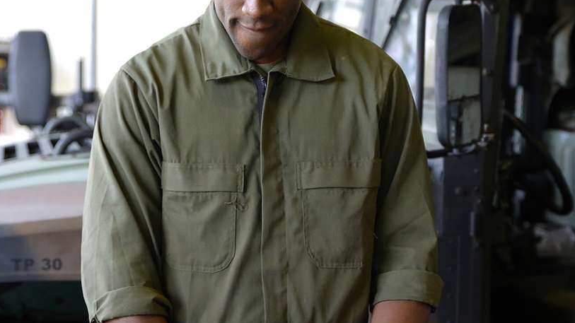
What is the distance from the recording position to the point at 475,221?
2.50 metres

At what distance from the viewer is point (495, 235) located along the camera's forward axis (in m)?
3.07

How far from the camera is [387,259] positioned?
168 centimetres

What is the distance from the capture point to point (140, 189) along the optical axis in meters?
1.59

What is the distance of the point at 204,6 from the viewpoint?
859 centimetres

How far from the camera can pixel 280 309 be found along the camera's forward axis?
63.5 inches

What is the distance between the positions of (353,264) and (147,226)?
342mm

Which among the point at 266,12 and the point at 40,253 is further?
the point at 40,253

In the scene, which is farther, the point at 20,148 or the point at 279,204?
the point at 20,148

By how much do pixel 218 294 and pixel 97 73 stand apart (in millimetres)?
7472

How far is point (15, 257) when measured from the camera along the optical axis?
8.13 ft

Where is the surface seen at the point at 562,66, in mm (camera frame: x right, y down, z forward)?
(1126, -389, 3993)

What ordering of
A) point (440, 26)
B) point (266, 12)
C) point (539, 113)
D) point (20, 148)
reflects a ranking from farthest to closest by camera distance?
point (539, 113), point (20, 148), point (440, 26), point (266, 12)

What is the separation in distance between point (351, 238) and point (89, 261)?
424mm

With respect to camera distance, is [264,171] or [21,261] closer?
[264,171]

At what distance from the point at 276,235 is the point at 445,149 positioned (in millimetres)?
911

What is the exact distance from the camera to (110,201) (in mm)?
1574

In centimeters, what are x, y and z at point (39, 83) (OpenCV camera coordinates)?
(-86, -27, 352)

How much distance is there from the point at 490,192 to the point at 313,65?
1037 mm

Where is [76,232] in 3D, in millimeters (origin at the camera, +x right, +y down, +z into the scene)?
(-524, 178, 2492)

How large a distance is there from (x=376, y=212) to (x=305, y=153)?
19 cm

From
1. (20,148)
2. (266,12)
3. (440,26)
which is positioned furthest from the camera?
(20,148)

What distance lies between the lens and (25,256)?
248 centimetres
